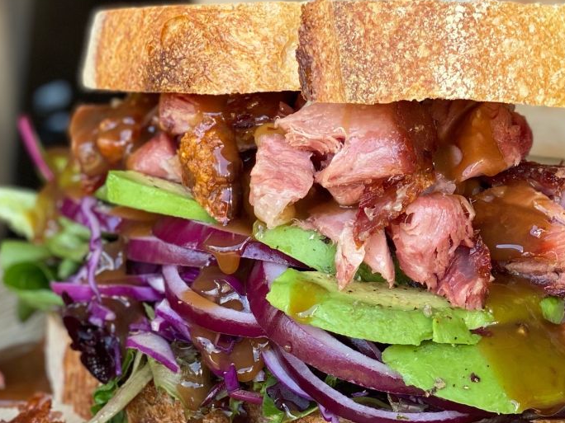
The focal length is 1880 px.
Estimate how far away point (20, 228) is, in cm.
56.0
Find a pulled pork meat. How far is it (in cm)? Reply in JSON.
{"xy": [397, 189], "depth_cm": 43.6}
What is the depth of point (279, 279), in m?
0.44
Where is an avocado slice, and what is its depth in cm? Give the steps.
Location: (373, 310)
Edges: (268, 294), (492, 321)
Apparent span = √((492 − 268)² + (321 − 294)²) = 226 px
True span ≈ 5.2 cm
Distance = focal length × true span / apparent span = 1880 × 5.2 / 226 = 43.3 cm
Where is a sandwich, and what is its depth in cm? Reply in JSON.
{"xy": [331, 250], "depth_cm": 44.3}
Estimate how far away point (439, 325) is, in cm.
43.1
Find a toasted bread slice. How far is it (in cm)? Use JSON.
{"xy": [371, 52], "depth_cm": 43.5}
